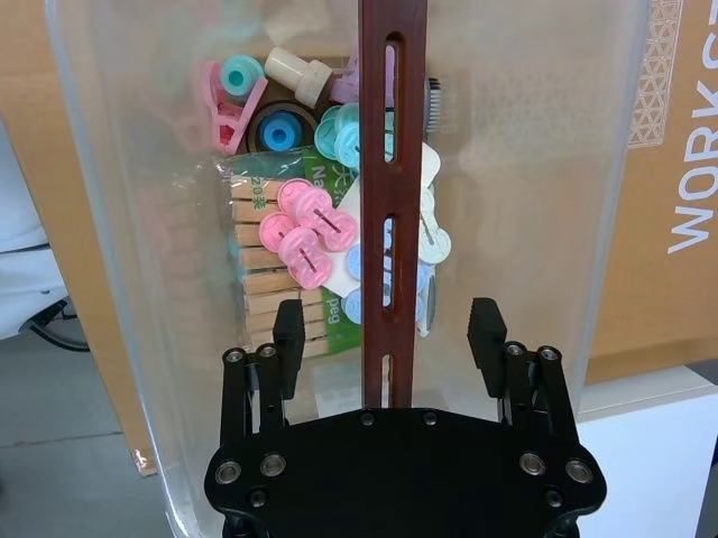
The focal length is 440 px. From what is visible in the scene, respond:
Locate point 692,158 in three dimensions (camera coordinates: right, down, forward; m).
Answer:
(0.269, -0.089, 0.349)

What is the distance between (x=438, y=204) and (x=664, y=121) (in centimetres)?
18.6

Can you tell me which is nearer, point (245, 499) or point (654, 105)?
point (245, 499)

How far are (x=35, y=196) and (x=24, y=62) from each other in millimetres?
81

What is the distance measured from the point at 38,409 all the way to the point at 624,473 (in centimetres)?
102.2

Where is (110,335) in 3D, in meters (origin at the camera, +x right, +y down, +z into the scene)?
(-0.185, 0.049, 0.328)

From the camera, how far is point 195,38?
0.257 meters

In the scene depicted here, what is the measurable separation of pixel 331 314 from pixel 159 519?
1029 millimetres

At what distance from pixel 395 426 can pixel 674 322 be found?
408mm

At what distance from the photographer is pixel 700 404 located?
0.404 m

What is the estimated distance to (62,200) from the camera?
28.8 centimetres

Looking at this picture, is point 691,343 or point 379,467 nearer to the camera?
point 379,467

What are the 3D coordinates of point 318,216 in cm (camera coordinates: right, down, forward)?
(-2.3, -3.1, 25.6)

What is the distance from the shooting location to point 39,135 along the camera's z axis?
0.273 metres

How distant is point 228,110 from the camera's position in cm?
25.9

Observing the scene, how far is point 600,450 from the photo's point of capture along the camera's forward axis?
40.2 centimetres

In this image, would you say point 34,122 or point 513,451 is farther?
point 34,122

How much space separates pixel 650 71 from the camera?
1.045 feet

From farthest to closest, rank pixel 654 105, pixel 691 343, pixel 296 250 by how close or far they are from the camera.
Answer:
pixel 691 343 → pixel 654 105 → pixel 296 250

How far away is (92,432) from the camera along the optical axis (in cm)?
92.4

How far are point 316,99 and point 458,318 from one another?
206 millimetres

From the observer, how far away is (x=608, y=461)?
40.8 centimetres

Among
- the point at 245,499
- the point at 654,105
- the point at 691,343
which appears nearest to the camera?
the point at 245,499
